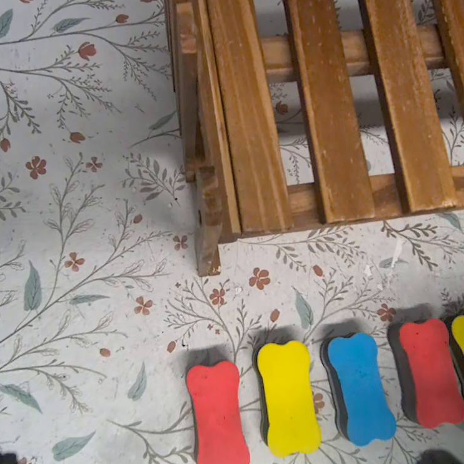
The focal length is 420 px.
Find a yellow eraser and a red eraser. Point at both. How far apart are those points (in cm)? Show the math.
Yellow eraser: at (283, 362), depth ≈ 29.9 cm
Red eraser: at (213, 382), depth ≈ 29.3 cm
Difference across the image ≈ 5.2 cm
Depth difference = 29.9 - 29.3 = 0.6 cm
Total distance = √(difference across the image² + depth difference²) = √(5.2² + 0.6²) = 5.2 cm
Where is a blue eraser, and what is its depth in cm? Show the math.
Pixel: (366, 421)
Edge pixels: (335, 395), (381, 384)
Span in pixels = √((381 - 335)² + (395 - 384)²) = 47 px
Actual span ≈ 3.5 cm
Depth = focal length × actual span / span in pixels = 420 × 3.5 / 47 = 31.3 cm
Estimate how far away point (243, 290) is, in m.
0.33
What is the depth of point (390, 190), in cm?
19.8
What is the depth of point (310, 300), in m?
0.33
